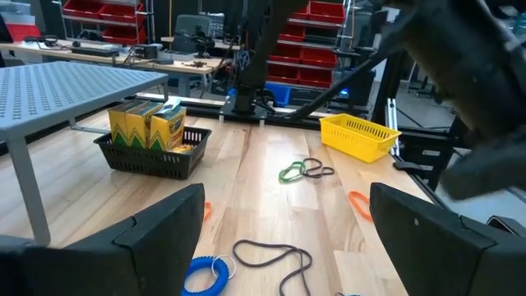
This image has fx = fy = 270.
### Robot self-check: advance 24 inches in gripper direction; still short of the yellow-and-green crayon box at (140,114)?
No.

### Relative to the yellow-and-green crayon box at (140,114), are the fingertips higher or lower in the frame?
In the frame, the fingertips appear lower than the yellow-and-green crayon box at (140,114).

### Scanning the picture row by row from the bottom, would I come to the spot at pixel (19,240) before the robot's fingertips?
Yes.

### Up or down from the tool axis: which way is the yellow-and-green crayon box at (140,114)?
You'd move down.

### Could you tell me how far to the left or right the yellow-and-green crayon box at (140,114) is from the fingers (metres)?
Should be 0.198 metres left.

